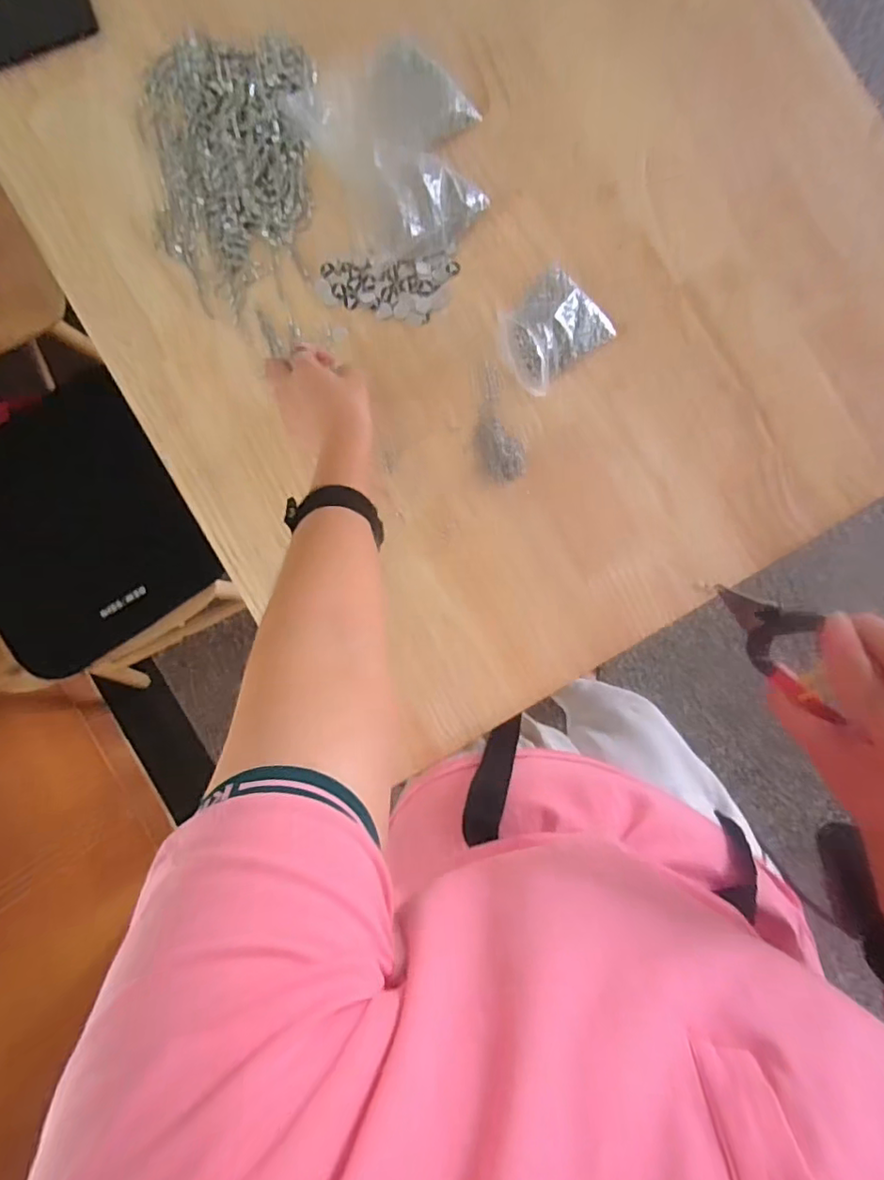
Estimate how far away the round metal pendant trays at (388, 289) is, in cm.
55.9
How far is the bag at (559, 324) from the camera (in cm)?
54.5
